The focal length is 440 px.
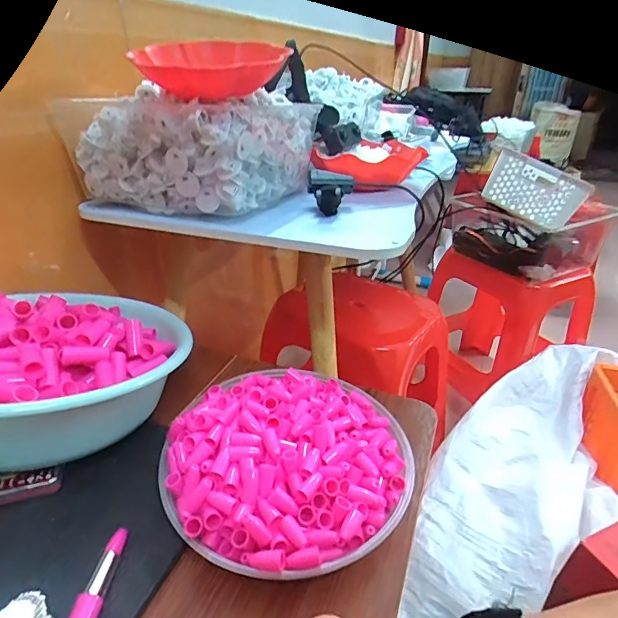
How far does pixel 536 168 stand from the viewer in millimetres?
903

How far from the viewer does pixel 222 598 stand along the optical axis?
34.5 cm

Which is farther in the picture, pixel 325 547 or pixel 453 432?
pixel 453 432

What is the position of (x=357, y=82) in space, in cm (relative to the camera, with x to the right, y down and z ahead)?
(11.0, -51.3, 100.0)

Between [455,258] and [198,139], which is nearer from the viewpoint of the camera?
[198,139]

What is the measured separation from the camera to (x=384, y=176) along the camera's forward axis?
2.433 ft

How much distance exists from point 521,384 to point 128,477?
34.66 inches

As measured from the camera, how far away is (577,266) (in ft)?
3.506

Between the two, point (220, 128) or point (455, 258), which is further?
point (455, 258)

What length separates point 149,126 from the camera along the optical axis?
546 mm

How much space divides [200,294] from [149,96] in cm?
105.0

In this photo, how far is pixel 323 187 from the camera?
0.652m

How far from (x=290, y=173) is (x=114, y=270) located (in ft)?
1.111

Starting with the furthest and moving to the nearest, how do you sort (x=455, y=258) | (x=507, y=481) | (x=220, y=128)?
(x=455, y=258), (x=507, y=481), (x=220, y=128)

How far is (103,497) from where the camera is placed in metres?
0.415

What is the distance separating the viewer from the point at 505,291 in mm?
1035

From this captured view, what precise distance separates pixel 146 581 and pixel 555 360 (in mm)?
989

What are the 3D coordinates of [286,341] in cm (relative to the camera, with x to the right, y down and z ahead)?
(-4.6, 6.6, 88.9)

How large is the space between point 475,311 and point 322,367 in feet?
3.004

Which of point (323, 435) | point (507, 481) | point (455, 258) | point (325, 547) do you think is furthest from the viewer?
point (455, 258)

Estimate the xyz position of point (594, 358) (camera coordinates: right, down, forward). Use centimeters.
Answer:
(68.7, 11.9, 106.6)

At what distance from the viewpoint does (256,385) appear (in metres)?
0.476

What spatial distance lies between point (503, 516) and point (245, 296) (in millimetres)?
1060
